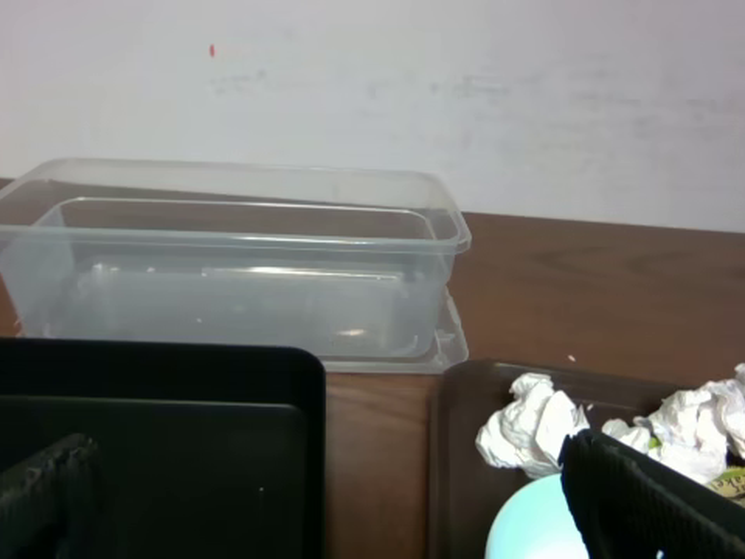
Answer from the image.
Q: In the photo, does the brown tray at pixel (472, 488) lie right or left of the black tray at pixel (199, 413)?
A: right
Q: Looking at the photo, should the gripper move up or down to decrease its distance from the brown tray at pixel (472, 488)?
A: down
